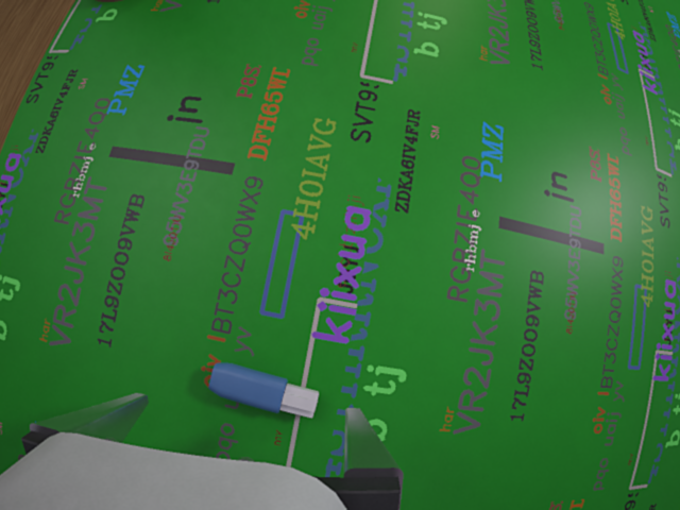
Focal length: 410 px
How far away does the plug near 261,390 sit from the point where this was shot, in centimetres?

16.7 cm

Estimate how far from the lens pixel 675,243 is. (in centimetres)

21.2 cm

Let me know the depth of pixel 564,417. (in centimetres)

18.7 cm

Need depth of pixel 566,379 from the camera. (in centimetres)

19.1 cm

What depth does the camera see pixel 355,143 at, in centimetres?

20.4 cm

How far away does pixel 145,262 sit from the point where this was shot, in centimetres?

18.6 cm

